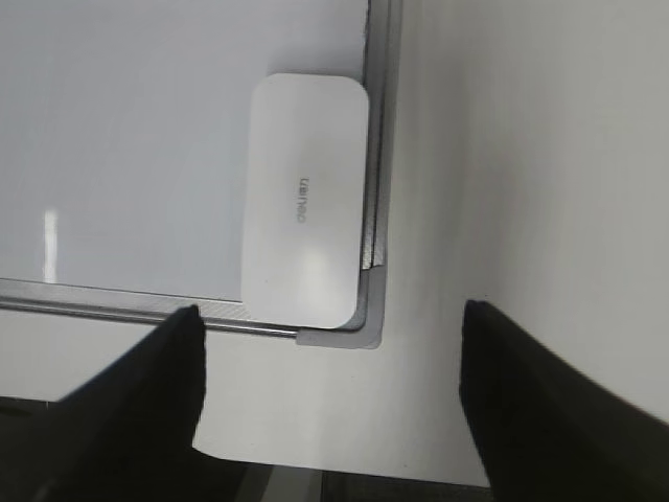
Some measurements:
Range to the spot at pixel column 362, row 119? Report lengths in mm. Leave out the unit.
271
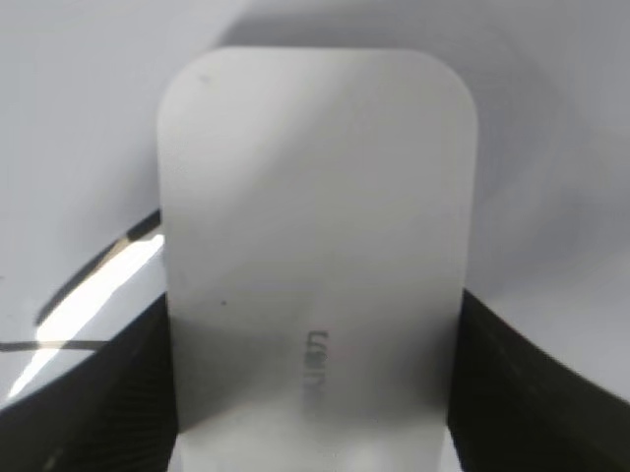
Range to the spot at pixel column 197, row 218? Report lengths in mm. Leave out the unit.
96
